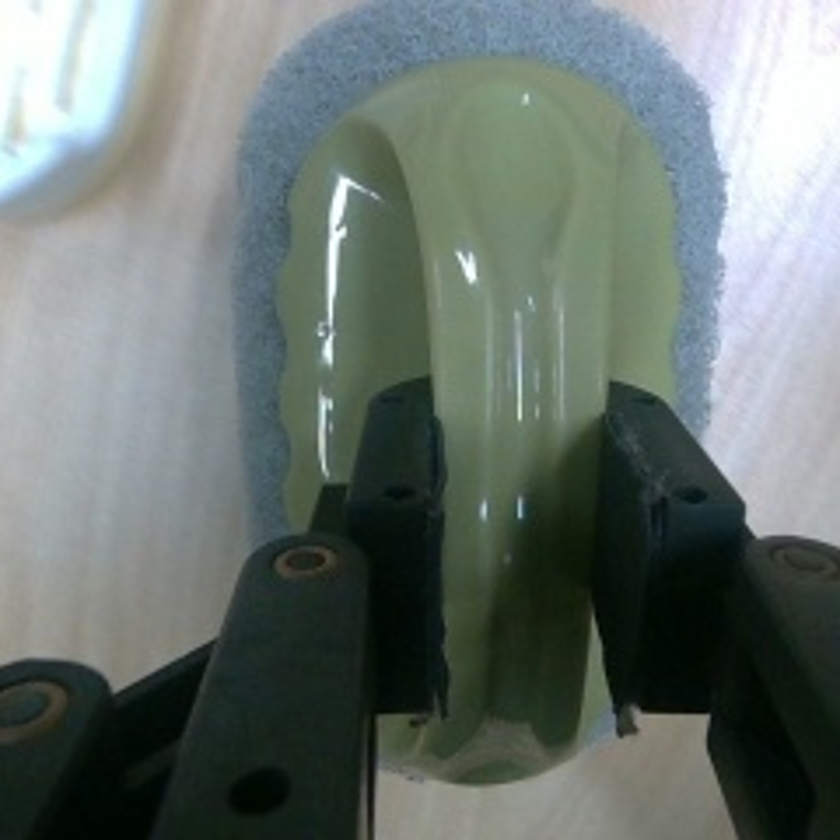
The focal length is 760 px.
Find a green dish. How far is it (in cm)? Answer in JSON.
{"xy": [481, 274], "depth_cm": 9.4}
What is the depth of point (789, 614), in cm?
6.5
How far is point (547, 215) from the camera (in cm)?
9.6
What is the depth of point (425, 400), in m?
0.10
